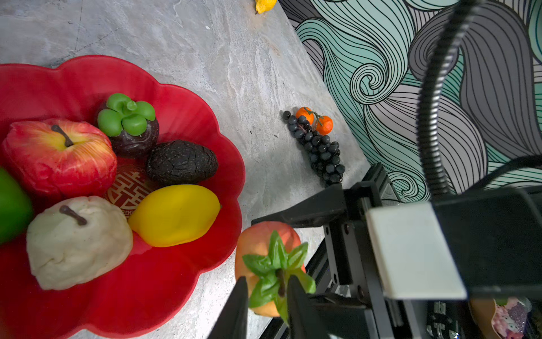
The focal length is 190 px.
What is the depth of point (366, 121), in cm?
61.7
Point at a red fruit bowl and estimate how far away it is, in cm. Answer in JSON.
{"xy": [121, 305], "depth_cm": 16.5}
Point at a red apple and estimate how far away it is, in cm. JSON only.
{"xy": [61, 158], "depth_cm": 14.5}
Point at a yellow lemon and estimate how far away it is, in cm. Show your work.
Location: (176, 213)
Edge pixels: (168, 186), (180, 243)
Apparent size = sqrt((180 - 168)^2 + (243 - 186)^2) = 58 px
Real size: about 5.6 cm
Distance from the camera = focal length * real size / apparent size = 190 * 5.6 / 58 = 18.3 cm
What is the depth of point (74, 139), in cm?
15.7
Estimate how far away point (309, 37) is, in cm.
62.2
